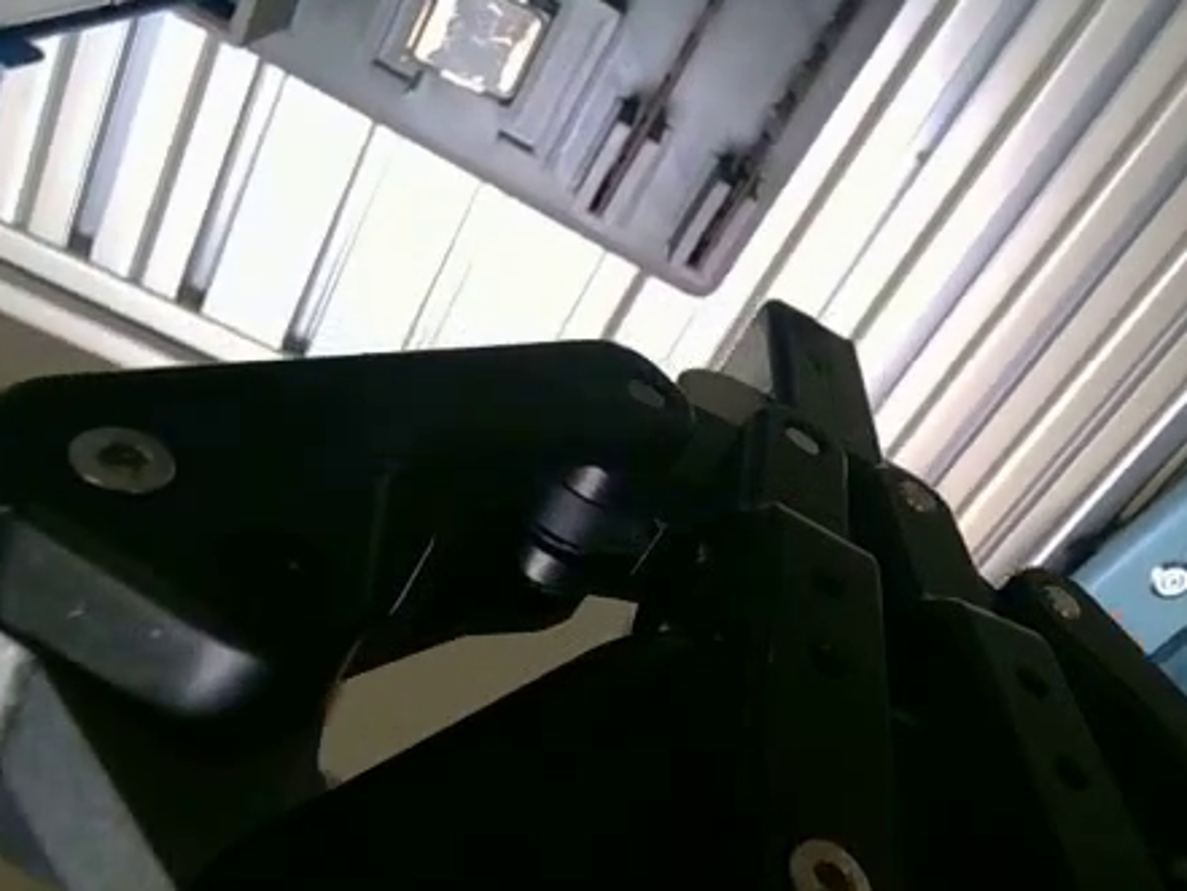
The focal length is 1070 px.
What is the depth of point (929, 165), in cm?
36.2
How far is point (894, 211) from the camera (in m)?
0.37
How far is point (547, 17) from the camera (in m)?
0.33
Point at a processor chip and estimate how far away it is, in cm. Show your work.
Location: (477, 28)
Endpoints: (427, 5), (530, 57)
Span in the image = sqrt((530 - 427)^2 + (57 - 5)^2) = 115 px
True span: about 3.3 cm
Depth = focal length * true span / span in the image = 1070 * 3.3 / 115 = 30.7 cm
